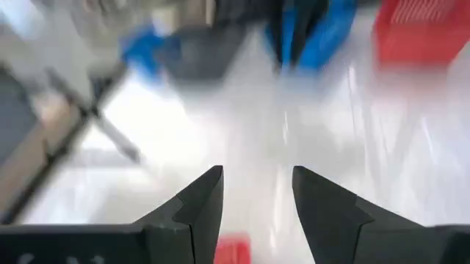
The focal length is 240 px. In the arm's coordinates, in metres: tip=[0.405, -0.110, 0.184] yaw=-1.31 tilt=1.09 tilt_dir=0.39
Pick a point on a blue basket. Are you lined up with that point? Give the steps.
Blue basket: at (328, 36)
Going straight down, the gripper lands: below the picture
Error right in the picture ≈ 0.110 m
Error up in the picture ≈ 0.300 m
Picture right, in the arm's axes = (cos(yaw), sin(yaw)) = (cos(-1.31), sin(-1.31)) = (0.258, -0.966)
Picture up, in the arm's axes = (-sin(yaw), cos(yaw)) = (0.966, 0.258)
Move = error right × picture right + error up × picture up = 0.110 × (0.258, -0.966) + 0.300 × (0.966, 0.258) = (0.318, -0.029) m
Goal = tip + move = (0.405, -0.110) + (0.318, -0.029) = (0.723, -0.139) m
Distance to move = √(0.318² + (-0.029)²) = 0.319 m
Lined up (within 0.02 m)? 0.319 ≥ 0.02, so no
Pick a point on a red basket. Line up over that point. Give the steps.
Red basket: at (418, 40)
Going straight down, the gripper lands: below the picture
Error right in the picture ≈ 0.218 m
Error up in the picture ≈ 0.252 m
Picture right, in the arm's axes = (cos(yaw), sin(yaw)) = (cos(-1.31), sin(-1.31)) = (0.258, -0.966)
Picture up, in the arm's axes = (-sin(yaw), cos(yaw)) = (0.966, 0.258)
Move = error right × picture right + error up × picture up = 0.218 × (0.258, -0.966) + 0.252 × (0.966, 0.258) = (0.300, -0.146) m
Goal = tip + move = (0.405, -0.110) + (0.300, -0.146) = (0.705, -0.256) m
Distance to move = √(0.300² + (-0.146)²) = 0.334 m
Already lined up (within 0.02 m)? 0.334 ≥ 0.02, so no
